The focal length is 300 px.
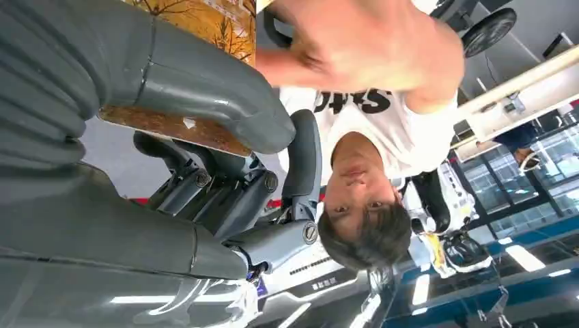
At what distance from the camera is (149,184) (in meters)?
2.821

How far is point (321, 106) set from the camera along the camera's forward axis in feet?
2.350
